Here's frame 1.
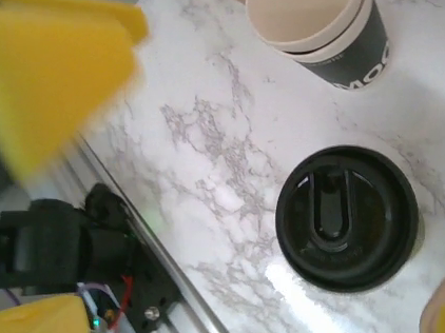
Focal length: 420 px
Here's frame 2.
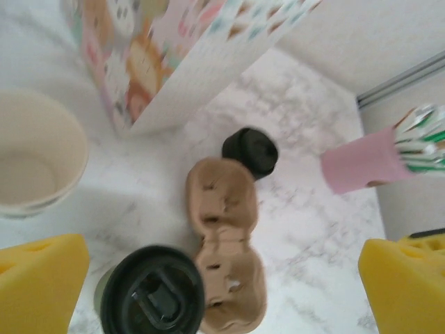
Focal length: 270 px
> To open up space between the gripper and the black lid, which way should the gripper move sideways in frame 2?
right
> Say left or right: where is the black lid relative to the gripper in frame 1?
right
